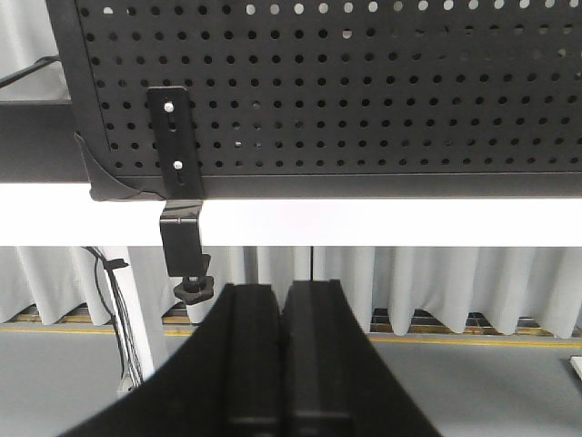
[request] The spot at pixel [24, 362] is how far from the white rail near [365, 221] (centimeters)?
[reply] about 133.4 centimeters
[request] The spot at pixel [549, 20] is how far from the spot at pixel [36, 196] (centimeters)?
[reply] about 41.8 centimeters
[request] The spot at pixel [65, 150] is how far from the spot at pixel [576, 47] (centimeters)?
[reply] about 40.1 centimeters
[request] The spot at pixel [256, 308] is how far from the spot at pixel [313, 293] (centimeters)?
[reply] about 1.4 centimeters
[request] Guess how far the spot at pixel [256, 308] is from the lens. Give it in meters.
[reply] about 0.101 meters
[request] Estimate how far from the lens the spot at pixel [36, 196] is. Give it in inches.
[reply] about 15.5 inches
